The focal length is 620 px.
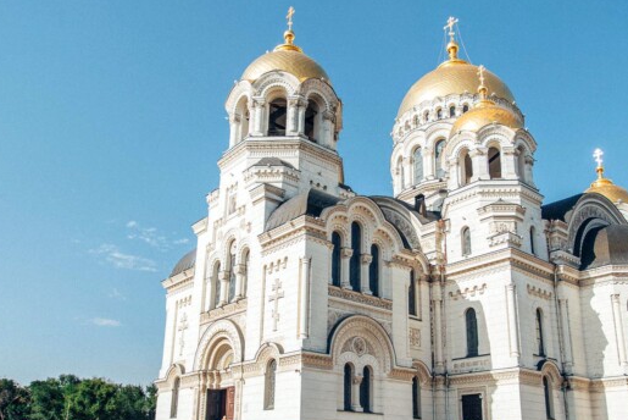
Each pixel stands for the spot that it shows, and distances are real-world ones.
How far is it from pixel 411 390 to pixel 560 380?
658cm

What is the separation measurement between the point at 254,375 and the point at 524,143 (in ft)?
55.2

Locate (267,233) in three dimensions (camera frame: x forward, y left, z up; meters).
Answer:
(24.58, 1.81, -0.99)

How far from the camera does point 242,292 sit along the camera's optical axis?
83.6ft

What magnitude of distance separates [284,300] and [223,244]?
18.1 feet

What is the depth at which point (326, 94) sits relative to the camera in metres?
29.5

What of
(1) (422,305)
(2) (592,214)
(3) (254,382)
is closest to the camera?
(3) (254,382)

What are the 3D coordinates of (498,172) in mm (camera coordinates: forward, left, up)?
(31131, -9301, 1818)

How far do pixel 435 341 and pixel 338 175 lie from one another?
8830 millimetres

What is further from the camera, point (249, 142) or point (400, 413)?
point (249, 142)

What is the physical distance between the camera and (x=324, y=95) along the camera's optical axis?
29517mm

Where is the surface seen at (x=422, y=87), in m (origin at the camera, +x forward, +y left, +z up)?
(38.36, -6.65, 7.33)

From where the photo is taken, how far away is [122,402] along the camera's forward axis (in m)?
46.8

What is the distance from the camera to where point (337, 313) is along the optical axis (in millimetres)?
23266

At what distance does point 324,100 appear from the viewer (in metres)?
29.6

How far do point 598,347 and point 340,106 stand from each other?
16245 mm

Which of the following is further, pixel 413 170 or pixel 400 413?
pixel 413 170

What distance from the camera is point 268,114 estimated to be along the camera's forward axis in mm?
29227

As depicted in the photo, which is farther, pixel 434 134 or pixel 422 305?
pixel 434 134

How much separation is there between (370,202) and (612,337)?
12329 mm

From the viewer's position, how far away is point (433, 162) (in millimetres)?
35849

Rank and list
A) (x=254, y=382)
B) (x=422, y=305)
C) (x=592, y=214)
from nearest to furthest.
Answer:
1. (x=254, y=382)
2. (x=422, y=305)
3. (x=592, y=214)

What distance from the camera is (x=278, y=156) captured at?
91.5ft
